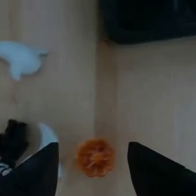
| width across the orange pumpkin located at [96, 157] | 2 cm |
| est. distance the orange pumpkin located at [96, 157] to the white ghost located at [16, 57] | 8 cm |
